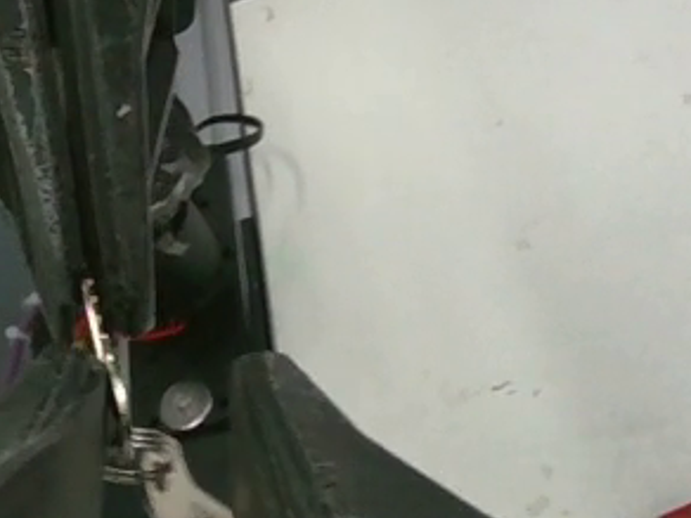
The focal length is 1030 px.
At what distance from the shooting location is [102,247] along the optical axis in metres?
0.15

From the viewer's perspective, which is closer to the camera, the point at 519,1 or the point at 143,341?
the point at 143,341

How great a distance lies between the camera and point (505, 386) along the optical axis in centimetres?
50.8

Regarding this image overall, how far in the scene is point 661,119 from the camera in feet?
1.89

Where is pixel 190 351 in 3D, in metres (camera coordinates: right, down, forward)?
(-0.087, 0.051, 0.565)

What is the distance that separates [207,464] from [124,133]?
399mm

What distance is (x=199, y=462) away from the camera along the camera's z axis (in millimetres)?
530

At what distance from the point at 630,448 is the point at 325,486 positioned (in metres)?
0.41

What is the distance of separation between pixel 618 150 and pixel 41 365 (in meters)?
0.48

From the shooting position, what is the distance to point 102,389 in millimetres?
142

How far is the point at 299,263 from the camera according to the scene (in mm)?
591

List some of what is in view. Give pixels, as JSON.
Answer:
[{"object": "key", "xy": [110, 365]}]

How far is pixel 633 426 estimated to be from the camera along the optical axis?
0.48 metres

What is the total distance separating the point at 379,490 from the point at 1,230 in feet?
2.08

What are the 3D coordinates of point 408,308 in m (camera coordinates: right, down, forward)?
(0.031, 0.026, 0.552)

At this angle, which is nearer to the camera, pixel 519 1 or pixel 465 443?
pixel 465 443

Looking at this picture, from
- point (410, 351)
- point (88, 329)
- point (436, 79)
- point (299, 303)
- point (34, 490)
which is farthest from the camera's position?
point (436, 79)

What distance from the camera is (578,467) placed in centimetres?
47.6
